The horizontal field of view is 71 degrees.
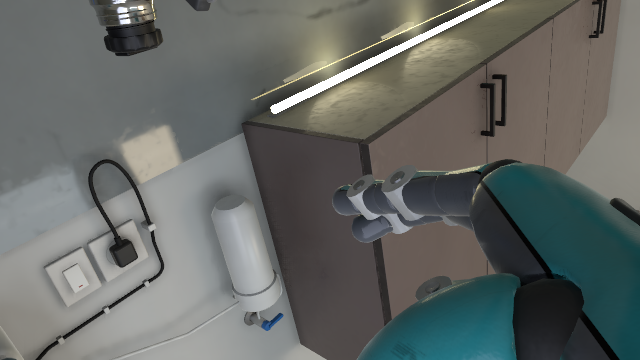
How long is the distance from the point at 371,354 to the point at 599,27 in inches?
75.23

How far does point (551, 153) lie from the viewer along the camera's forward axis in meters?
1.551

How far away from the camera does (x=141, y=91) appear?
30.10 inches

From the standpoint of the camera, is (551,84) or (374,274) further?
(551,84)

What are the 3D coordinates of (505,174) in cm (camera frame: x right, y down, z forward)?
(3.3, -0.1, 8.0)

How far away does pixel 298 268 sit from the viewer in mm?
1048

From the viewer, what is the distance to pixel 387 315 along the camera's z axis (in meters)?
0.903

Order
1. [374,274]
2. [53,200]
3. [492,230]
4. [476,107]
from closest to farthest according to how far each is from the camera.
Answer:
[492,230], [53,200], [374,274], [476,107]

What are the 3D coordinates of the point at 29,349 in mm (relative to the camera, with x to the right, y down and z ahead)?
(-465, 271, 712)

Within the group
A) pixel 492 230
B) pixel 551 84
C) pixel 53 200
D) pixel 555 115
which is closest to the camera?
pixel 492 230

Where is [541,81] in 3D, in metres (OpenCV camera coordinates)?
(0.658, -0.292, 1.321)

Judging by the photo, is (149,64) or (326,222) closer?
(149,64)

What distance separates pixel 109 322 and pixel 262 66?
0.581 meters

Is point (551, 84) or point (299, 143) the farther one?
point (551, 84)

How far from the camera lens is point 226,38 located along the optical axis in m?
0.871

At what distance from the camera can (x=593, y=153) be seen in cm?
229.5

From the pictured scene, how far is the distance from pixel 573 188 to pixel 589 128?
2.186m

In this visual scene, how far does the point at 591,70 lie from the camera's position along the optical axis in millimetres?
1758

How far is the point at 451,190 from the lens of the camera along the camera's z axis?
9.4cm

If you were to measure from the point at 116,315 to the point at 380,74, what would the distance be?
30.40 inches

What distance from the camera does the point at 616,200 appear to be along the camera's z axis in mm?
66

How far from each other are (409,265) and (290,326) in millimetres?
441

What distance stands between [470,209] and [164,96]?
797 millimetres
